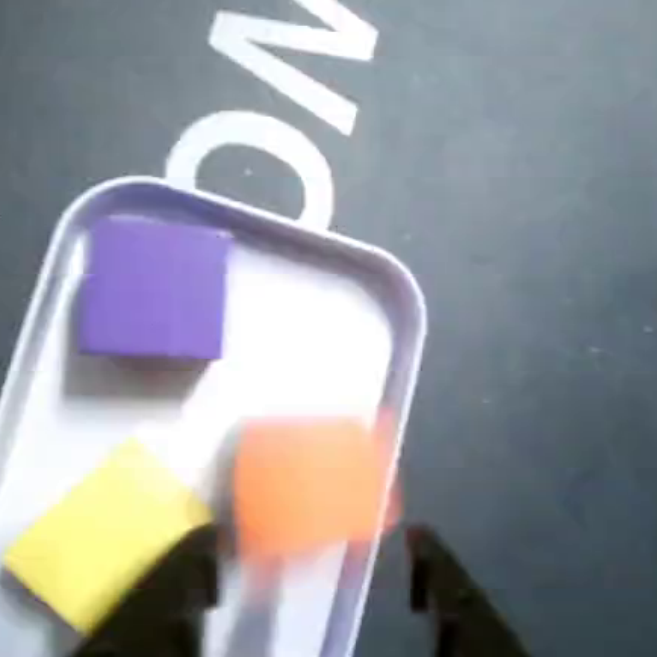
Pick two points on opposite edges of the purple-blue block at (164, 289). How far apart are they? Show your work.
True span ≈ 2.3 cm
Edge pixels: (83, 282), (224, 295)
Apparent span = √((224 − 83)² + (295 − 282)²) = 142 px
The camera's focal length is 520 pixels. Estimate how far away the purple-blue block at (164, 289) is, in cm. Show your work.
Distance = focal length × true span / apparent span = 520 × 2.3 / 142 = 8.4 cm
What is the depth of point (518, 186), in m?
0.128
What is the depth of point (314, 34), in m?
0.112
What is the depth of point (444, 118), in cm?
12.2
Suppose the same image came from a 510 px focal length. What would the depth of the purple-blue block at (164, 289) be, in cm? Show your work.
Distance = focal length × true span / apparent span = 510 × 2.3 / 142 = 8.3 cm
